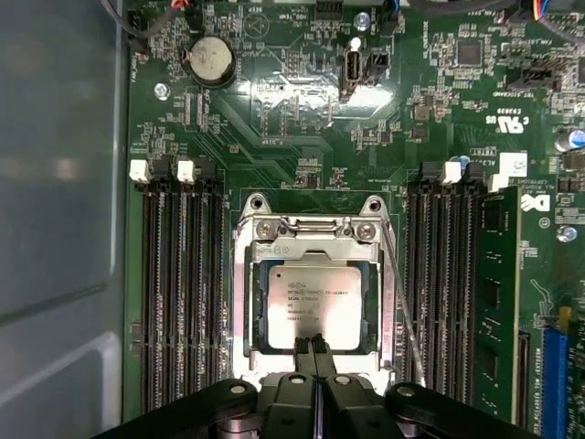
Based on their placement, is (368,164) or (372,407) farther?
(368,164)

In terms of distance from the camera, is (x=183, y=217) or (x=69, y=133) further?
(x=183, y=217)

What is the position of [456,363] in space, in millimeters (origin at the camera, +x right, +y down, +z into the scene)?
(78, 65, 169)

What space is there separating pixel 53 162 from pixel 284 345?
0.117 metres

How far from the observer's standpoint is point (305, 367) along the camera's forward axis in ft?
0.434

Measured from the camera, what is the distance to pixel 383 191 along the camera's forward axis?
17.2 cm

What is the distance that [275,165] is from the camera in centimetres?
17.2

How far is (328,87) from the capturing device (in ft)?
0.563

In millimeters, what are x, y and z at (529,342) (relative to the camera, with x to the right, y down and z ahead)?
(110, 53, 164)

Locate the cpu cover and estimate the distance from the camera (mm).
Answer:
(315, 250), 165 mm

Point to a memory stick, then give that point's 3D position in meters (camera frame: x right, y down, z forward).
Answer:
(494,302), at (0.087, 0.032, 0.154)

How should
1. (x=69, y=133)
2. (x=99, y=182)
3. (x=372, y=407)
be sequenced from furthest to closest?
1. (x=99, y=182)
2. (x=69, y=133)
3. (x=372, y=407)

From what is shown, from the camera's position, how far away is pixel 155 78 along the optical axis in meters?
0.172

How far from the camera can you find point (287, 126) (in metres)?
0.172

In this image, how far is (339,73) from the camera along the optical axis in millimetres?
172

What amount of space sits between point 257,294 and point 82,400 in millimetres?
84

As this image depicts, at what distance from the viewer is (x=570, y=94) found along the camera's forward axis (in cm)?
17.2

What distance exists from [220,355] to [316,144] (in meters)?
0.110
